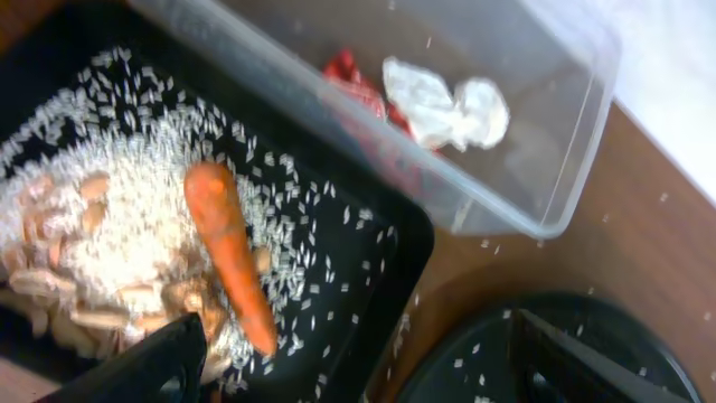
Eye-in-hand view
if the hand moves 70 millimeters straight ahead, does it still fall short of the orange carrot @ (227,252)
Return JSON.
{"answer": true}
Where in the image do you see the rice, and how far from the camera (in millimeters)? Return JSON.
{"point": [123, 213], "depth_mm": 226}
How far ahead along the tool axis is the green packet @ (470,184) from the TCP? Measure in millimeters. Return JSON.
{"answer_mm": null}
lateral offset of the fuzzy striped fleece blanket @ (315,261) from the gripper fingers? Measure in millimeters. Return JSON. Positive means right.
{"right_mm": null}
